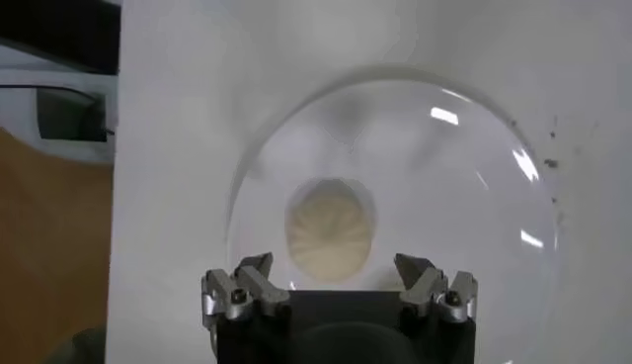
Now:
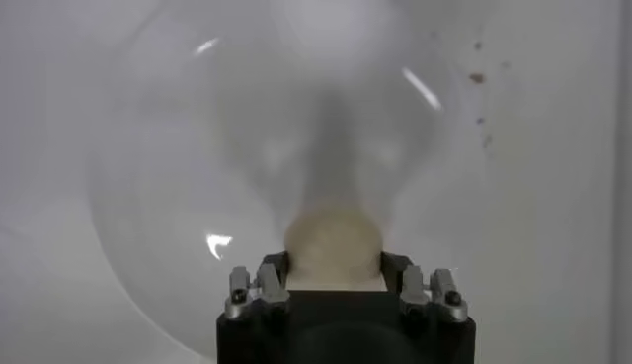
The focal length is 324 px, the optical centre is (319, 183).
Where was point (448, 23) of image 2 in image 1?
[527, 115]
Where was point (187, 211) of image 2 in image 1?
[301, 272]
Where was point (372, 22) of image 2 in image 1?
[466, 121]
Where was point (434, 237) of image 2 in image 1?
[511, 304]
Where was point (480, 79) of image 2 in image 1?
[554, 164]
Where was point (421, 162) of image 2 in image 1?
[501, 237]
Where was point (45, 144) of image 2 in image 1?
[193, 213]
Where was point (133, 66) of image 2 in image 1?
[270, 156]
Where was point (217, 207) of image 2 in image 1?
[325, 269]
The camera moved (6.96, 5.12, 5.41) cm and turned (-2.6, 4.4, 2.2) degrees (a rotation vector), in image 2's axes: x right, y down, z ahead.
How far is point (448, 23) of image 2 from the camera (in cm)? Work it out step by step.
Match in image 1: (527, 115)
Lens distortion: small
With the camera's turn undone = (527, 115) rotated by (2.6, -4.4, -2.2) degrees = (493, 96)
Shift in y = 96 − 23 = 73 px
Pixels from centre = 96 − 183 = -87 px
Depth = (focal length × move down − pixels from centre × move ahead) ÷ shift = (324 × 5.12 − (-87) × 5.41) ÷ 73 = (1658.88 − (-470.67)) ÷ 73 = 2129.55 ÷ 73 = 29.2 cm
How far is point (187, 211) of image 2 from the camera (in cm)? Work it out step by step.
Match in image 1: (301, 272)
Lens distortion: small
With the camera's turn undone = (301, 272) rotated by (2.6, -4.4, -2.2) degrees = (279, 258)
Shift in x = 279 − 187 = 92 px
Pixels from centre = 279 − 319 = -40 px
Depth = (focal length × move right − pixels from centre × move ahead) ÷ shift = (324 × 6.96 − (-40) × 5.41) ÷ 92 = (2255.04 − (-216.4)) ÷ 92 = 2471.44 ÷ 92 = 26.9 cm
